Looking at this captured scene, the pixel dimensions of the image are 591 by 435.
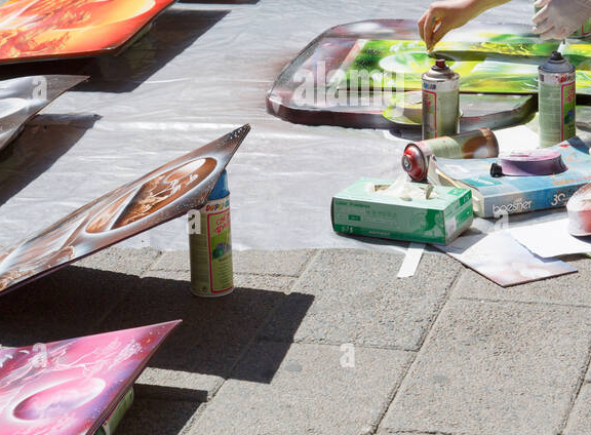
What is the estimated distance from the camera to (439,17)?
401 centimetres

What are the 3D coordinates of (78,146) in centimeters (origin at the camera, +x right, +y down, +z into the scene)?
(-59, -20, 421)

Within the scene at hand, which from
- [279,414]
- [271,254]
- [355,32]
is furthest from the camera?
[355,32]

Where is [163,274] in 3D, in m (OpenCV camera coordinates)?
(-0.30, 0.13, 3.51)

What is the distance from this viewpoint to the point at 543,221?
11.8 ft

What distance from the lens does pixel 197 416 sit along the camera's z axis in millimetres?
2936

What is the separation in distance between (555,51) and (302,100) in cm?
73

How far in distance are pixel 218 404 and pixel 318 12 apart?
7.56 ft

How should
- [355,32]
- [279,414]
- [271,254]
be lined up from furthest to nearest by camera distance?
[355,32]
[271,254]
[279,414]

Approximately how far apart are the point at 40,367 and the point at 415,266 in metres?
0.90

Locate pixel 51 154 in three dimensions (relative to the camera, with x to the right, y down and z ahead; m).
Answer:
(-0.66, -0.17, 4.17)

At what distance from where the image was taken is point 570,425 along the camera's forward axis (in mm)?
2807

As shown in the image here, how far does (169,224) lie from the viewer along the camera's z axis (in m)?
3.75

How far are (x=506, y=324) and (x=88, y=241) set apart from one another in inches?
35.3

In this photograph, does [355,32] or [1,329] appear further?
[355,32]

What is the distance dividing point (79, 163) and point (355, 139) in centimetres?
74

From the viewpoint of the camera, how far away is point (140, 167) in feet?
13.3

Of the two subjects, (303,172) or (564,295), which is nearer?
(564,295)

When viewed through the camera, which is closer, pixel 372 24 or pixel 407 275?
pixel 407 275

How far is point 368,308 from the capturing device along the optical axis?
3288 mm

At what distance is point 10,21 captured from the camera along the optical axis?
484 centimetres

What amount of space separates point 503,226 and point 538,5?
690 millimetres

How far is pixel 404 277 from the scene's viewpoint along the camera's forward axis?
340cm
